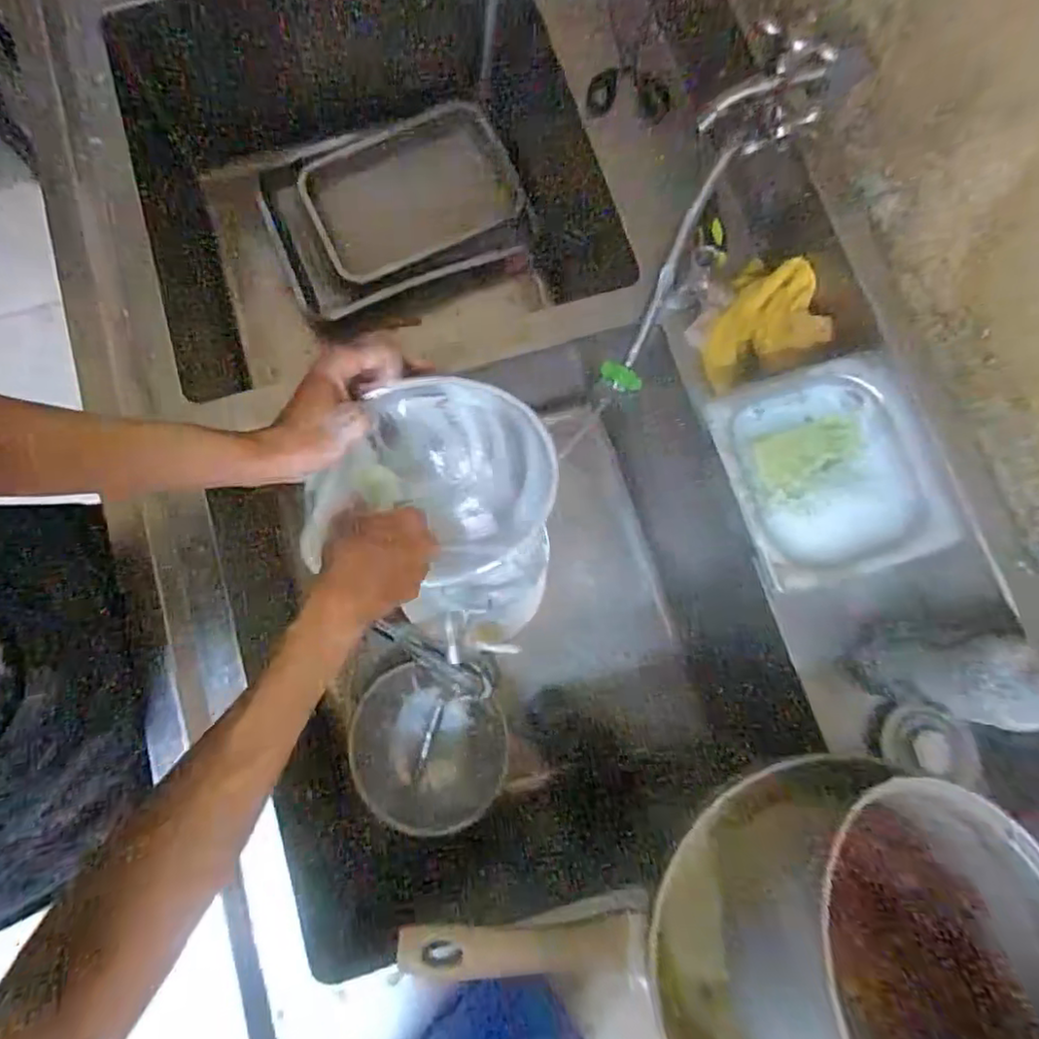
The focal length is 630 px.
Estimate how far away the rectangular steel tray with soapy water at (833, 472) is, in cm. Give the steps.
Edges: (791, 372), (872, 573)
True size ~ 18.6 cm
Size in the image = sqrt((872 - 791)**2 + (573 - 372)**2) = 217 px
Depth = focal length * true size / size in the image = 630 * 18.6 / 217 = 54.0 cm
